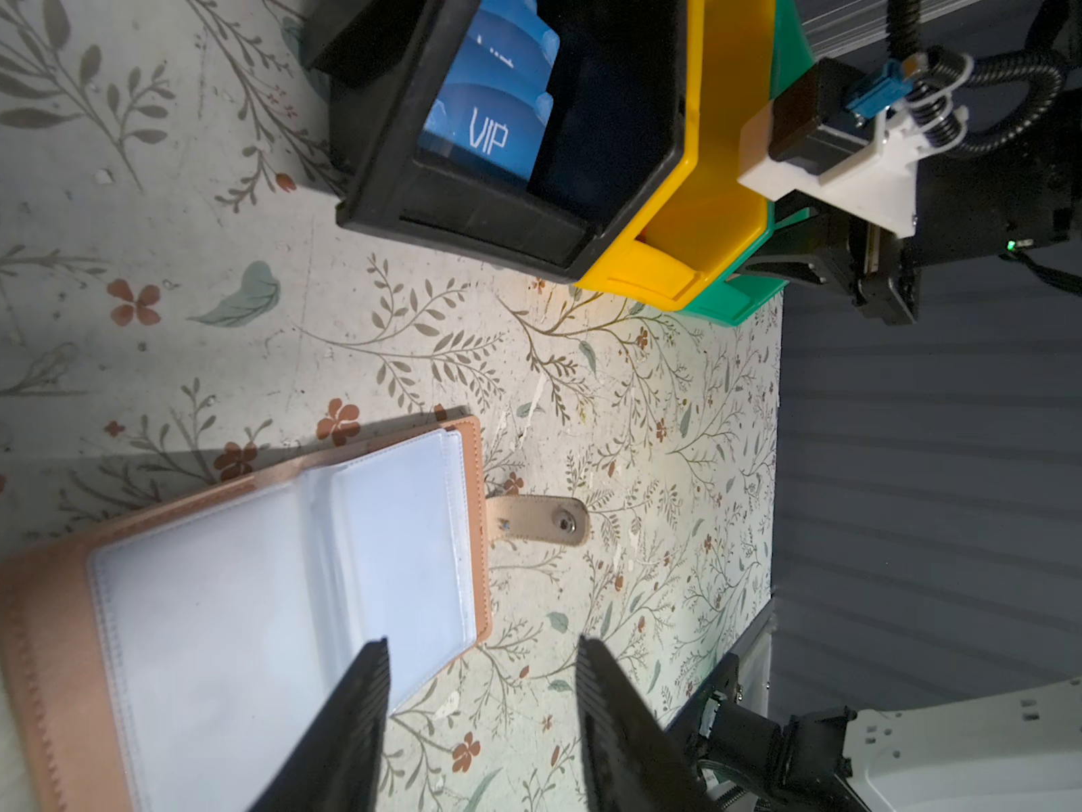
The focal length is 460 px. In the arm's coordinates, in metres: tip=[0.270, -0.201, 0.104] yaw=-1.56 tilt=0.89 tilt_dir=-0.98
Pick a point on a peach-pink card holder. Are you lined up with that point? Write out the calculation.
Peach-pink card holder: at (252, 619)
Going straight down, the gripper lands at: (302, 562)
Gap right in the picture ≈ -0.014 m
Gap up in the picture ≈ -0.014 m
Picture right, in the arm's axes = (cos(yaw), sin(yaw)) = (cos(-1.56), sin(-1.56)) = (0.011, -1.000)
Picture up, in the arm's axes = (-sin(yaw), cos(yaw)) = (1.000, 0.011)
Move = gap right * picture right + gap up * picture up = -0.014 * (0.011, -1.000) + (-0.014) * (1.000, 0.011) = (-0.014, 0.014) m
New position = tip + move = (0.270, -0.201) + (-0.014, 0.014) = (0.256, -0.187) m
Distance to move = sqrt((-0.014)^2 + 0.014^2) = 0.01980 m
Lined up (within 0.02 m)? 0.01980 < 0.02, so yes
